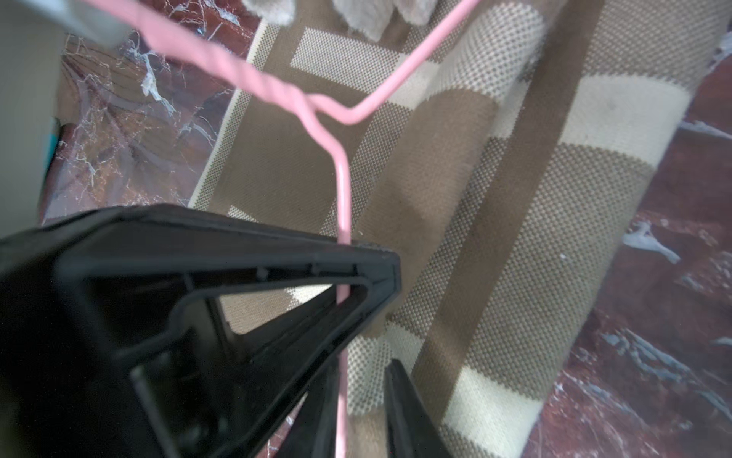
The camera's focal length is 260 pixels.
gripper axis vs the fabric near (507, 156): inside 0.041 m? no
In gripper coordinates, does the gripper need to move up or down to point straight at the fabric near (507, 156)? up
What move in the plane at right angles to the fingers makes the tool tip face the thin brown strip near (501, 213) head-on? 0.073 m right; 0.033 m up
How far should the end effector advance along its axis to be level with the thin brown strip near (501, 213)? 0.060 m
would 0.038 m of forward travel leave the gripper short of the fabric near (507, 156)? yes
